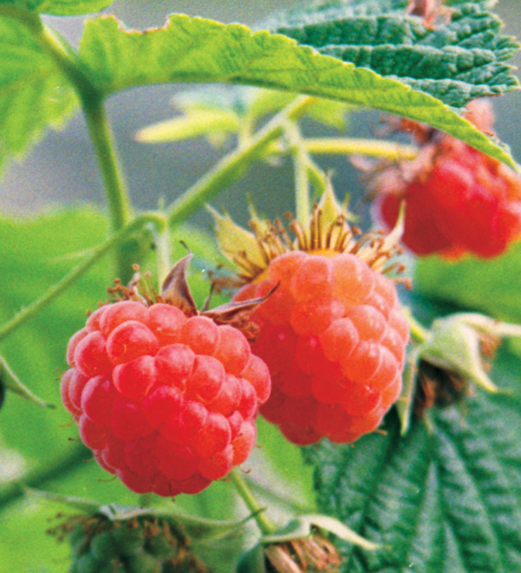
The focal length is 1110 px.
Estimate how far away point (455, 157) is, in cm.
15.4
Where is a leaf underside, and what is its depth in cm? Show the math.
Location: (254, 66)
Edge pixels: (86, 35), (509, 155)
Size in pixels = sqrt((509 - 86)^2 + (155 - 35)^2) = 440 px
Physical size ≈ 4.6 cm
Depth = focal length * physical size / size in pixels = 1110 * 4.6 / 440 = 11.6 cm
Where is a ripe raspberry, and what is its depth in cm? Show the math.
Location: (326, 330)
Edge pixels: (322, 199), (339, 441)
Size in pixels = sqrt((339 - 322)^2 + (441 - 199)^2) = 243 px
Physical size ≈ 2.5 cm
Depth = focal length * physical size / size in pixels = 1110 * 2.5 / 243 = 11.4 cm
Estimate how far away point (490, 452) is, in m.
0.154
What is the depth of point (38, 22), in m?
0.123
